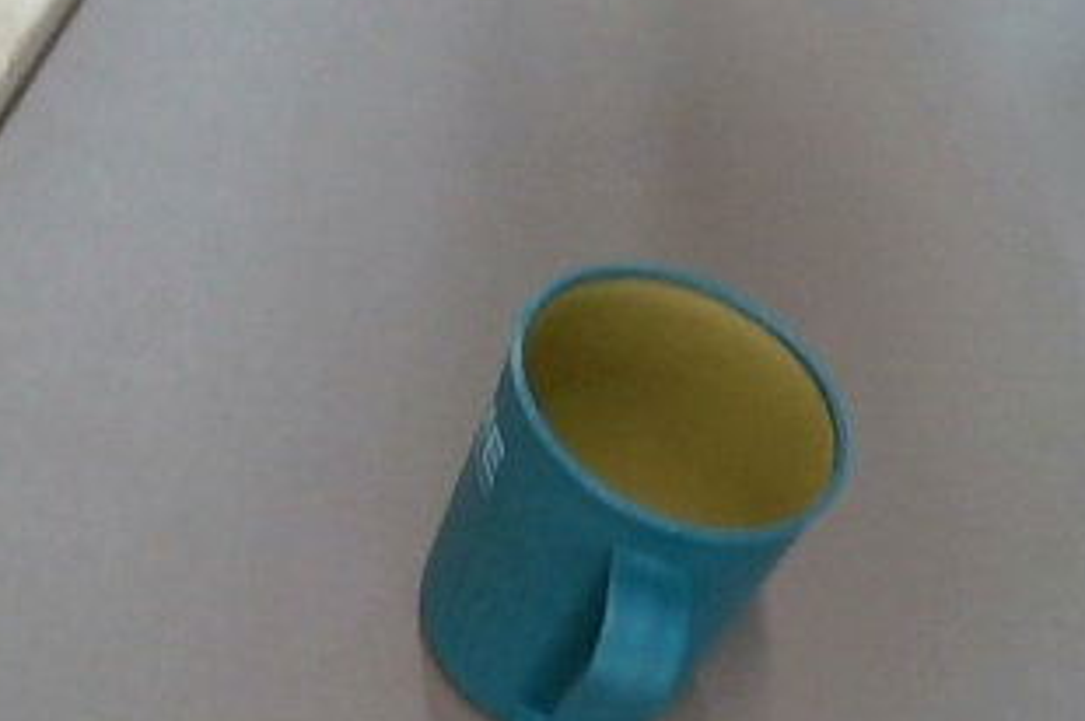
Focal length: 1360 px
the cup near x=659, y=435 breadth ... 0.069 m.
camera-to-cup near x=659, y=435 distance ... 0.340 m.
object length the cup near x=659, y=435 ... 0.118 m.
